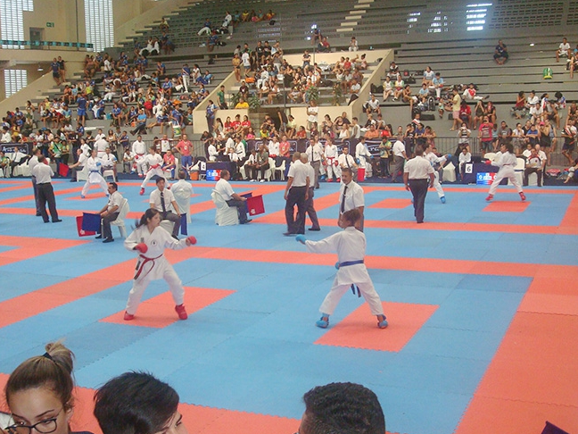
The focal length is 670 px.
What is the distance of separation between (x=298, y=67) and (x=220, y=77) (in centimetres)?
508

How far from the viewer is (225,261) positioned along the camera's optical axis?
13.0 metres

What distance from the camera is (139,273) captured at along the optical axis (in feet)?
30.2

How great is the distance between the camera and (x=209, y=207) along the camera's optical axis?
20106mm

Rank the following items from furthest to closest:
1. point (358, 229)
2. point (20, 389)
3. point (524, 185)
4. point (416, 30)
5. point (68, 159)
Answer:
point (416, 30) → point (68, 159) → point (524, 185) → point (358, 229) → point (20, 389)

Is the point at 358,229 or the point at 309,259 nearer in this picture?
the point at 358,229

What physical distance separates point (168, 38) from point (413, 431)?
130 ft

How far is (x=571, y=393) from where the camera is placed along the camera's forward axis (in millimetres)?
6487

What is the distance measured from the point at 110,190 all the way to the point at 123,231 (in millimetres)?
1144

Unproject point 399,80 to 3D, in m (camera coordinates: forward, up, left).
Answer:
(31.89, 6.49, -5.26)

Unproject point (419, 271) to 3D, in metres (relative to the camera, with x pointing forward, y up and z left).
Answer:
(11.61, -0.96, -2.29)

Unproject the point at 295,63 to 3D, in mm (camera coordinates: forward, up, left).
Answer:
(36425, 8304, -368)

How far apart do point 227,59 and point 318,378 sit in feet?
114

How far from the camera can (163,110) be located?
33808mm

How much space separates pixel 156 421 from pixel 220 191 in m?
14.0

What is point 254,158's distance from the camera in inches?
1066

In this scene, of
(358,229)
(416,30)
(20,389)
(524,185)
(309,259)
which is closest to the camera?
(20,389)

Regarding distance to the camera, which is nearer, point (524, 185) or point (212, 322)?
point (212, 322)

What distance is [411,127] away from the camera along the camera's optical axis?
26829 mm

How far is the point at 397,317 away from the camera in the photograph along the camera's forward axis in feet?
30.0

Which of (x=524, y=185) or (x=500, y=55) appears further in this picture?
(x=500, y=55)

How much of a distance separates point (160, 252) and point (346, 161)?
604 inches

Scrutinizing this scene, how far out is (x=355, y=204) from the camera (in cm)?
1322
